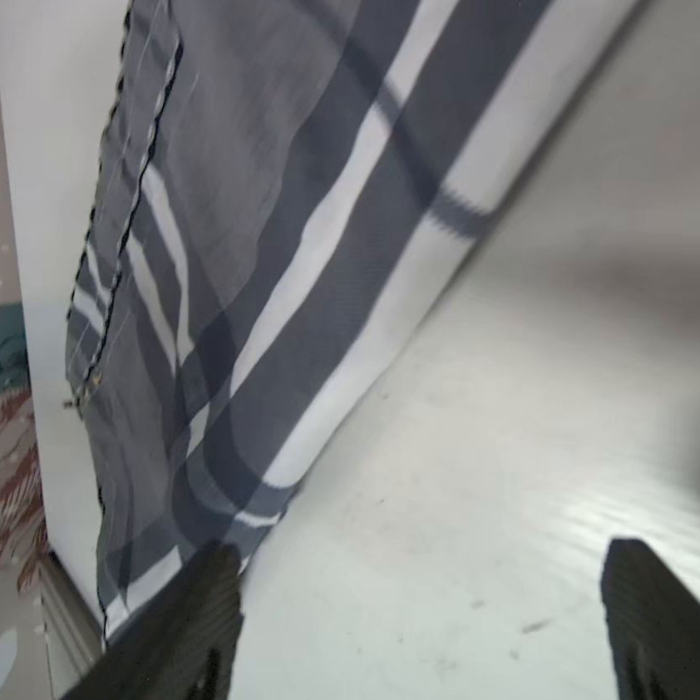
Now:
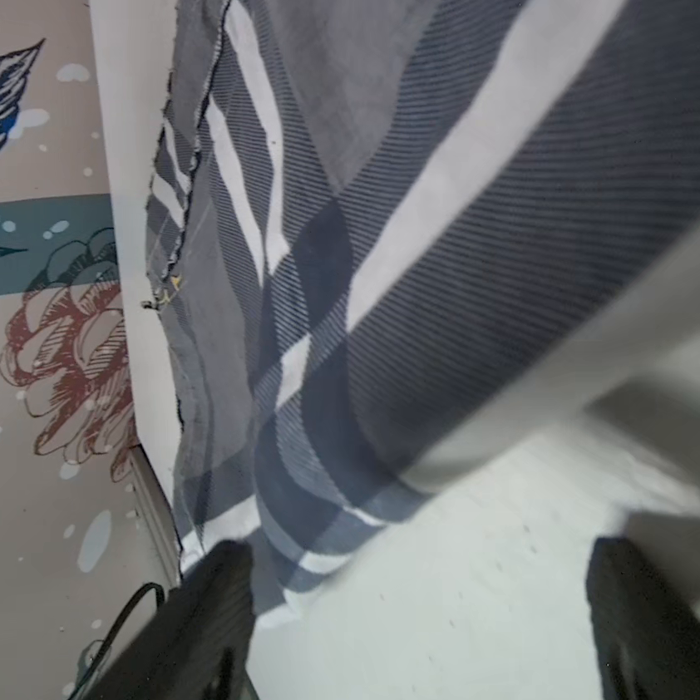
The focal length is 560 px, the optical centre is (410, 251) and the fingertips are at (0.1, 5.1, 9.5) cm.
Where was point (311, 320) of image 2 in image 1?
[209, 394]
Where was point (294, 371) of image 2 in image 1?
[199, 428]
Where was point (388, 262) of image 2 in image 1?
[253, 351]
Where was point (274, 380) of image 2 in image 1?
[185, 440]
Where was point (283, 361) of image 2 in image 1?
[190, 425]
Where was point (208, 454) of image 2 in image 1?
[129, 526]
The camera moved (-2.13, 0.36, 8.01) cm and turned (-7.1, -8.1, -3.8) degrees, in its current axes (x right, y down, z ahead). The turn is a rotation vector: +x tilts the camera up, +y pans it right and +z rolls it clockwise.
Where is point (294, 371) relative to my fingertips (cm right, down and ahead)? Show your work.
Match in image 1: (199, 428)
Lens distortion: small, but non-square pixels can throw off triangulation
Depth ≈ 15.6 cm
Right of the camera ≈ -3.2 cm
Down from the camera ≈ 3.1 cm
Offset = (right, down, depth) − fingertips = (-3.2, 3.1, 15.6) − (0.1, 5.1, 9.5) = (-3.3, -2.0, 6.1) cm
Between the fingers? no
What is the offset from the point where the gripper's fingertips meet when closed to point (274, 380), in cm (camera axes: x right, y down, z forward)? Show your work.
Match in image 1: (185, 440)
Lens distortion: small, but non-square pixels can throw off triangulation
Depth ≈ 17.0 cm
Right of the camera ≈ -4.1 cm
Down from the camera ≈ 3.7 cm
Offset = (right, down, depth) − fingertips = (-4.1, 3.7, 17.0) − (0.1, 5.1, 9.5) = (-4.2, -1.4, 7.5) cm
Between the fingers? no
